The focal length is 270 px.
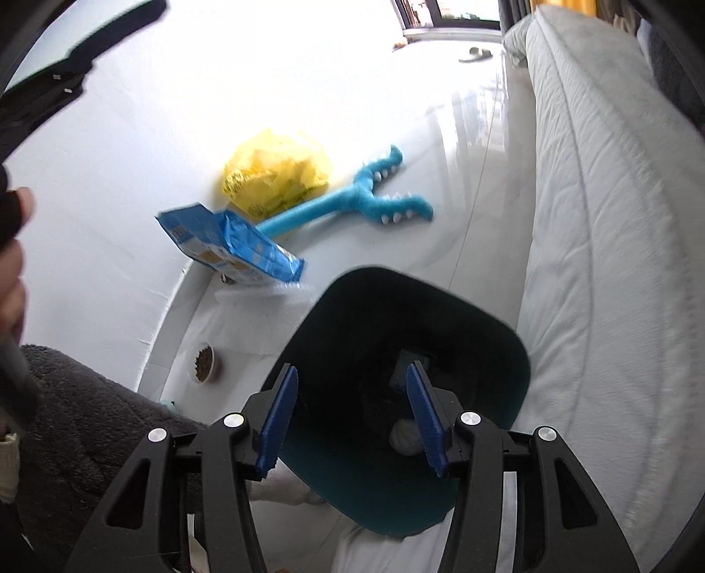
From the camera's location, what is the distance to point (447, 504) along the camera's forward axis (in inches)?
7.26

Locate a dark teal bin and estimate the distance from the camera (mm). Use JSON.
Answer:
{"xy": [507, 348], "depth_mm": 198}

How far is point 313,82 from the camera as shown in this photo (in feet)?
2.875

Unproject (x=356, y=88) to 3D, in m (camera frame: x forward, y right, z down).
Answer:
(1.051, 0.020, -1.035)

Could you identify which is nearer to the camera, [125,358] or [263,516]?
[263,516]

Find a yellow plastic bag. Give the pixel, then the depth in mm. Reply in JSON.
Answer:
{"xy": [276, 174], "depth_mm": 693}

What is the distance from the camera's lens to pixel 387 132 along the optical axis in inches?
31.49

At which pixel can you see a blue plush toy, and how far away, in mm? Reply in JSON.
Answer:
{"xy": [366, 203], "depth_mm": 638}

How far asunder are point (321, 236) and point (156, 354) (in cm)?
65.1

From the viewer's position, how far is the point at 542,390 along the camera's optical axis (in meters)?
0.132

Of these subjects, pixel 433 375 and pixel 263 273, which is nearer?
pixel 433 375

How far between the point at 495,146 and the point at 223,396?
1036 mm

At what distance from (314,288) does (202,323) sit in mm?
404

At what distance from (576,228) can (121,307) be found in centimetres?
94.4

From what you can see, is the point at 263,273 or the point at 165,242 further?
the point at 165,242

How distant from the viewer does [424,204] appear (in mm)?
598

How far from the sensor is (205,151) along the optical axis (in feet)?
2.171

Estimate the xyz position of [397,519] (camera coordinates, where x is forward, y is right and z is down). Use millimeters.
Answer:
(188, 42, 208)

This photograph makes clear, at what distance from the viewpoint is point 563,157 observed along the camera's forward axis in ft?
0.566

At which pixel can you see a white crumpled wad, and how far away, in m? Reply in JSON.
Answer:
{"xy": [403, 437], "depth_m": 0.411}

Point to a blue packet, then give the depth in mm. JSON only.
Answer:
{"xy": [229, 247], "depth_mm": 462}

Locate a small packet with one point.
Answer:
[410, 357]

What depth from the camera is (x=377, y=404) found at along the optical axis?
18.09 inches
